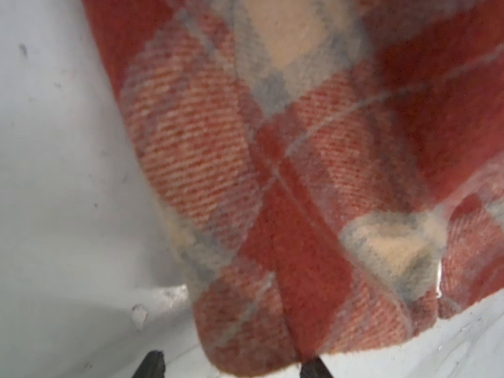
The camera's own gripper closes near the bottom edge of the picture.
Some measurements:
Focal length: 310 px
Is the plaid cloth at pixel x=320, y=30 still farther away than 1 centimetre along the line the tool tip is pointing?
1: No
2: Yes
2
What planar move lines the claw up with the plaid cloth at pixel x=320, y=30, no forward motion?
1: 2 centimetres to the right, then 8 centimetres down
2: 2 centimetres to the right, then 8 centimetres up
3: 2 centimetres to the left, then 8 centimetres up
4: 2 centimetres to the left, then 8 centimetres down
2
